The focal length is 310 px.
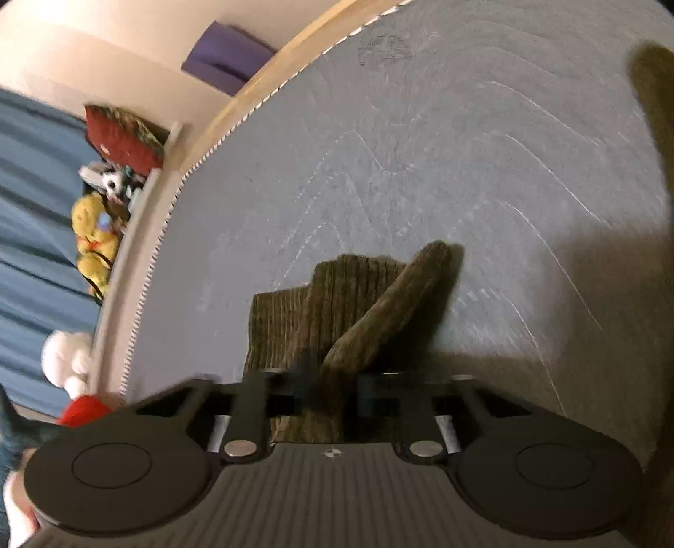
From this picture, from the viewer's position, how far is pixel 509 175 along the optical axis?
0.154 m

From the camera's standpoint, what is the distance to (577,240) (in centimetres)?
11.7

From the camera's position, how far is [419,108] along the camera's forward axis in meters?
0.226

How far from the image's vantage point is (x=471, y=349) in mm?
147

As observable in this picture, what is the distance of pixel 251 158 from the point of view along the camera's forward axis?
491 mm

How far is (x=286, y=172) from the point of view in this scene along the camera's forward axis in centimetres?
36.8

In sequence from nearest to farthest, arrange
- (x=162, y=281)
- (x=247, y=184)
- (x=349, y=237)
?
(x=349, y=237) < (x=247, y=184) < (x=162, y=281)

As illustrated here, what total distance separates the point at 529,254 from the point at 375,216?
4.71 inches

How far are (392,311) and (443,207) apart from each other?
93 mm

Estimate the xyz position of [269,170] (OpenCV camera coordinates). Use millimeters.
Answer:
(-90, -155, 413)

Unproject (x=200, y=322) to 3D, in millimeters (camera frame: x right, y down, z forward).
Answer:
(-199, 58, 439)

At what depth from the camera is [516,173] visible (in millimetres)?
151

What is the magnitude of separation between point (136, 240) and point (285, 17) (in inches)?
33.20

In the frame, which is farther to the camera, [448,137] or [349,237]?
[349,237]

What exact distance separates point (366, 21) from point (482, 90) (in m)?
0.296

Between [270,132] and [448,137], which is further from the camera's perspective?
[270,132]

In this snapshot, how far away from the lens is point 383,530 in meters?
0.038

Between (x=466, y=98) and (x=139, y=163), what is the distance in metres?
1.100

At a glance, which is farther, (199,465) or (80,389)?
(80,389)

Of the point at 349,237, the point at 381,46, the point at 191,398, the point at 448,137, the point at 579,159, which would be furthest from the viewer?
the point at 381,46

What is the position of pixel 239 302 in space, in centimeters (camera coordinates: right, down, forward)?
(-11.0, 2.2, 35.5)

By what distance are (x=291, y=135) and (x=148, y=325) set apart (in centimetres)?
66.2

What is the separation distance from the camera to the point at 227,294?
388mm
